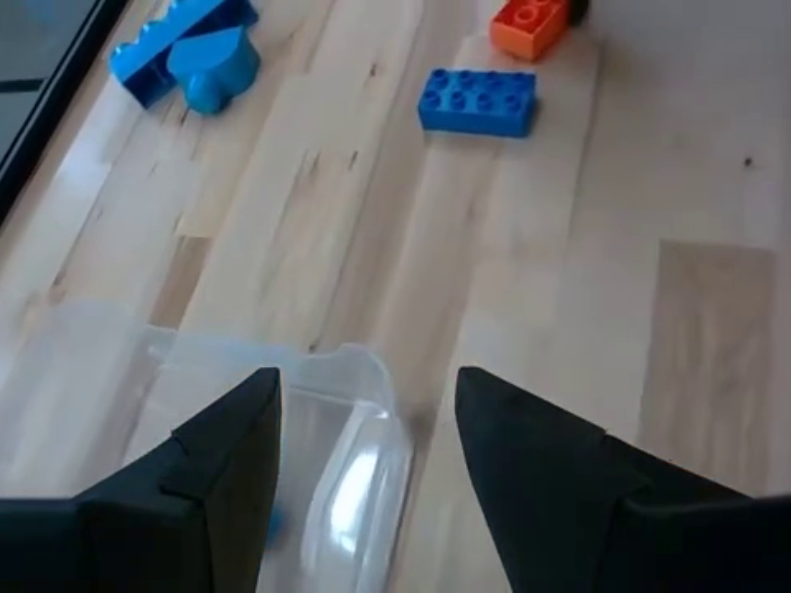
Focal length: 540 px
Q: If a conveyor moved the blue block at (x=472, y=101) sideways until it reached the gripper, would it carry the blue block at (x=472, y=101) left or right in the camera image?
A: left
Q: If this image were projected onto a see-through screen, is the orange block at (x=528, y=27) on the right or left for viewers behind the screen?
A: left
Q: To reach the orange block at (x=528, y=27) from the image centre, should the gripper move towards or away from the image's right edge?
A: towards
